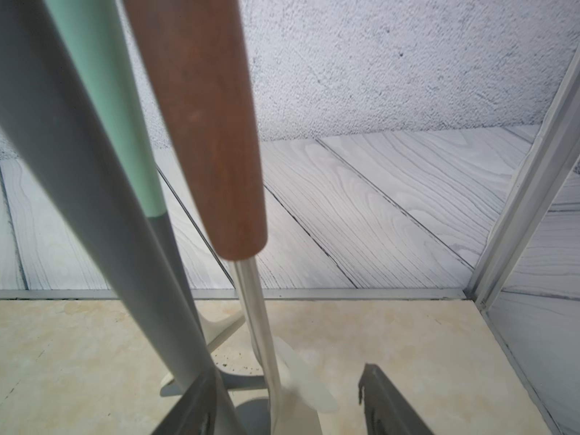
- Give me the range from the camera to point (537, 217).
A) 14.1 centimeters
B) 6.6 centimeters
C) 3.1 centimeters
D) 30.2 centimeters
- D
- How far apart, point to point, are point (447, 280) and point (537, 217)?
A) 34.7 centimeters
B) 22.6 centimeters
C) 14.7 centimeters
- C
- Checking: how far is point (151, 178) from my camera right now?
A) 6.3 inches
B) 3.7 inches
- B
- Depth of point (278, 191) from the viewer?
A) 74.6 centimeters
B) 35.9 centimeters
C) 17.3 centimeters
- B
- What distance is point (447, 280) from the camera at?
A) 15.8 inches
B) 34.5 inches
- A
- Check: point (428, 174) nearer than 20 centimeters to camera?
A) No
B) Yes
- A
